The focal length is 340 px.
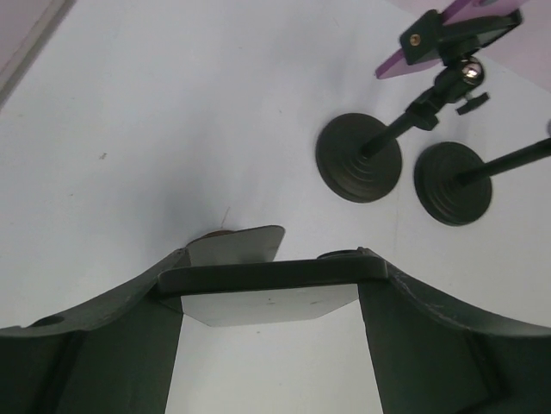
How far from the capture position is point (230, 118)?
1.283ft

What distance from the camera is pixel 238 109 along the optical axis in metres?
0.396

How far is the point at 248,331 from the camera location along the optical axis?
34.7 centimetres

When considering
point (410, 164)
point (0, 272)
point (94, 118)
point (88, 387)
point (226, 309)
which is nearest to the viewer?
point (88, 387)

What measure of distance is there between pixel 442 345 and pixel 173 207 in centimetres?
32.1

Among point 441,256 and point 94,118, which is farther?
point 441,256

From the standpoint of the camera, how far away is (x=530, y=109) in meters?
0.517

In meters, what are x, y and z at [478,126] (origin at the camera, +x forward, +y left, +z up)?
(0.483, -0.290, 0.121)

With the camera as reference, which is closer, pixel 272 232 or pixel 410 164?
pixel 272 232

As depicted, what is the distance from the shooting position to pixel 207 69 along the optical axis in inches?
15.64

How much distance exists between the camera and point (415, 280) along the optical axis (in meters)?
0.102

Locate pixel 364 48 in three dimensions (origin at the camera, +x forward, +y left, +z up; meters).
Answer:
(0.462, -0.119, 0.222)

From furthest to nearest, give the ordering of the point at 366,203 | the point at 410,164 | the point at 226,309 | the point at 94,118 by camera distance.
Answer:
the point at 410,164
the point at 366,203
the point at 94,118
the point at 226,309

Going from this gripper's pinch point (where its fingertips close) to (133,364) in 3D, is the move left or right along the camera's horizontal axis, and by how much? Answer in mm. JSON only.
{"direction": "left", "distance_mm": 36}

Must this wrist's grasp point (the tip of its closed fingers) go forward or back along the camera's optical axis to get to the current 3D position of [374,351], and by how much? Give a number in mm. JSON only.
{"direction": "back", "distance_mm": 28}

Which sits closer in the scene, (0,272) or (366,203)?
(0,272)

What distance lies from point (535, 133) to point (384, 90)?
0.848 ft

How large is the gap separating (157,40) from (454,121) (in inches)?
16.02

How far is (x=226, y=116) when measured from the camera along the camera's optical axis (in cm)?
39.1

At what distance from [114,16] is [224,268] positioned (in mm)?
402

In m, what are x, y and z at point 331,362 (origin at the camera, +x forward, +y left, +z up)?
(0.362, -0.057, -0.165)

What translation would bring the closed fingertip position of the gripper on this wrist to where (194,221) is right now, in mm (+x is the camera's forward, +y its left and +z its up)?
(207, 88, 6)

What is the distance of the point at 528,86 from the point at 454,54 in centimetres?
38.7

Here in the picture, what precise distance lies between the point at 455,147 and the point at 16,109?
0.512m

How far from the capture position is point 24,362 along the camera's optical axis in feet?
0.168

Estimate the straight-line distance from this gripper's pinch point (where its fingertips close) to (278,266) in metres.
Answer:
0.041

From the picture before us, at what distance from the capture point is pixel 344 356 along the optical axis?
1.206 ft
